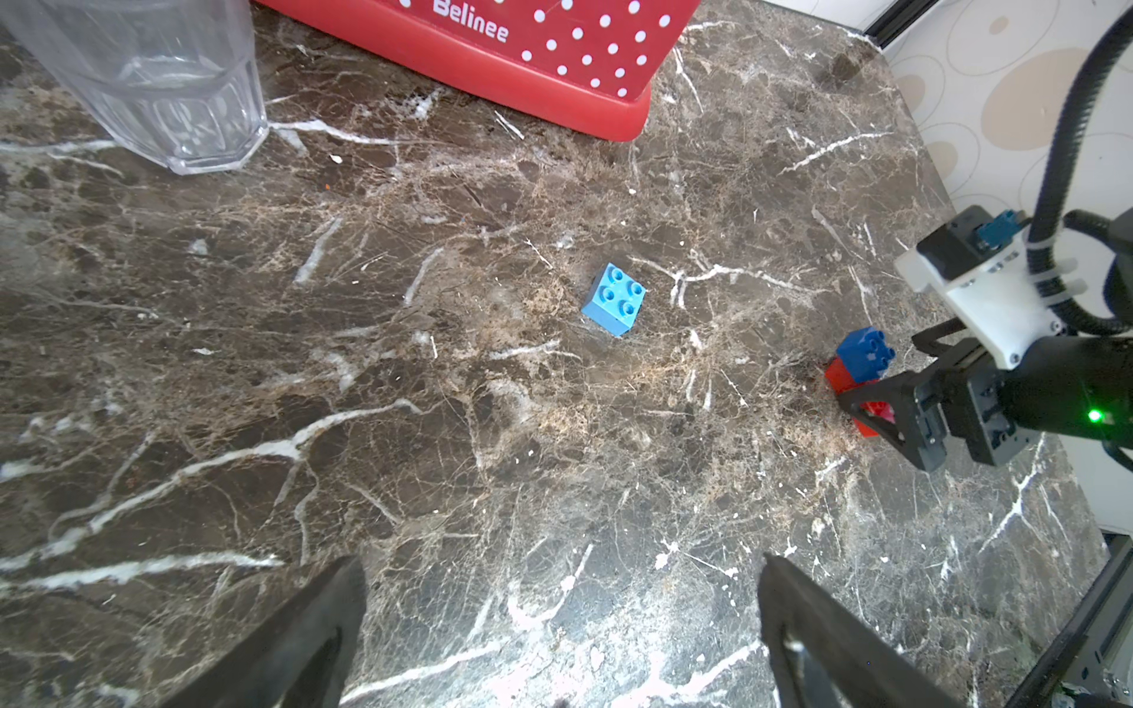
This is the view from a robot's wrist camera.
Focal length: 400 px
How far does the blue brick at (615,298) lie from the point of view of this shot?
259 mm.
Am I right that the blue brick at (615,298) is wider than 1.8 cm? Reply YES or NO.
YES.
